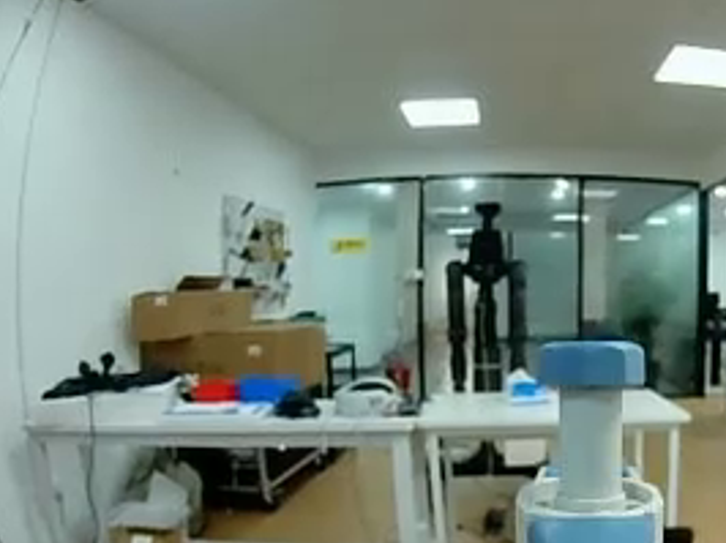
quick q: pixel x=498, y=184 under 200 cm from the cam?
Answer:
no
